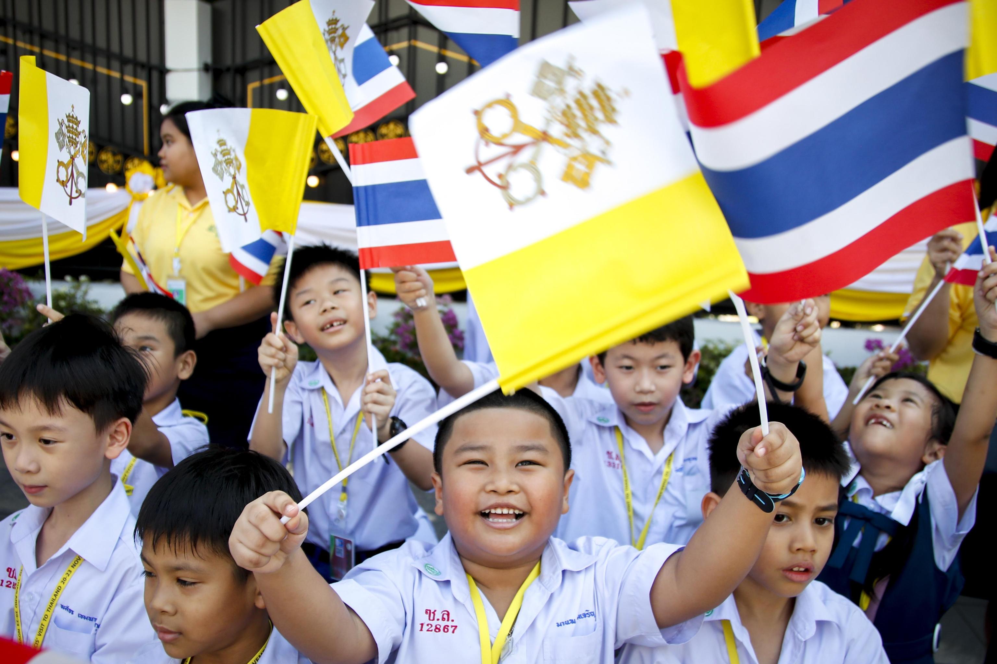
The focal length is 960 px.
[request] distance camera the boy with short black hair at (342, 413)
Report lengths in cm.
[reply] 164.5 cm
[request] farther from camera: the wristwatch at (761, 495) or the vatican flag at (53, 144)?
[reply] the vatican flag
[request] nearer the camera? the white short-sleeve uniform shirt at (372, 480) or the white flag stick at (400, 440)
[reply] the white flag stick
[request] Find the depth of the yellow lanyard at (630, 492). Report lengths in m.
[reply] 1.516 m
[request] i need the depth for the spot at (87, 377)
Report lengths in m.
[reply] 1.312 m
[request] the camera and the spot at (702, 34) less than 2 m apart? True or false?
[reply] true
